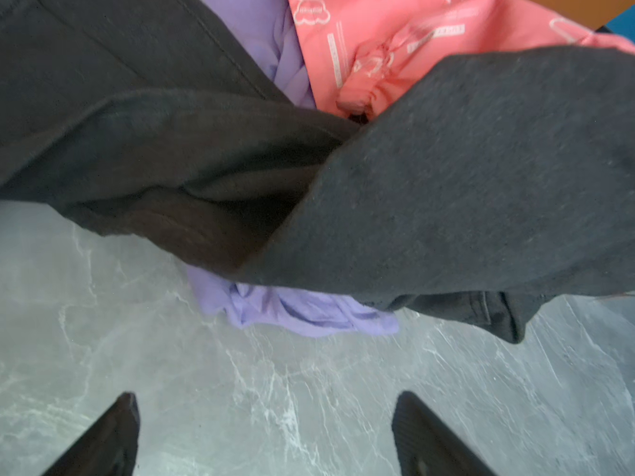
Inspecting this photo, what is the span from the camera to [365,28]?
28.2 cm

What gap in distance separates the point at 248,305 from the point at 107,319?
0.324 ft

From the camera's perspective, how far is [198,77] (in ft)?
0.834

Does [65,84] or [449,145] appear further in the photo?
[65,84]

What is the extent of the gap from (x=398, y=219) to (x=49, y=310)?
0.736 feet

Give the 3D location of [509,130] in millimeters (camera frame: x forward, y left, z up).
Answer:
(126, -68, 36)

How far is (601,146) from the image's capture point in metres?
0.132

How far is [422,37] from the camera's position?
0.799 ft

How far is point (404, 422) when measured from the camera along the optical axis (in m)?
0.097

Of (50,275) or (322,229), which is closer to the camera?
(322,229)

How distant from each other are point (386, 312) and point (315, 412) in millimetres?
94

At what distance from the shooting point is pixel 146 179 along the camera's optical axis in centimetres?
16.7

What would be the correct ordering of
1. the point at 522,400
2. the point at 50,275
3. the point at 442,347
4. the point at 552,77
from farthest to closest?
the point at 522,400, the point at 442,347, the point at 50,275, the point at 552,77

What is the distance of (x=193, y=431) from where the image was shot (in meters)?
0.216

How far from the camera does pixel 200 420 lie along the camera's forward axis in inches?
8.65

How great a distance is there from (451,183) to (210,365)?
196 millimetres

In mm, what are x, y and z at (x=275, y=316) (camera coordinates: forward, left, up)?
(224, 31, -52)
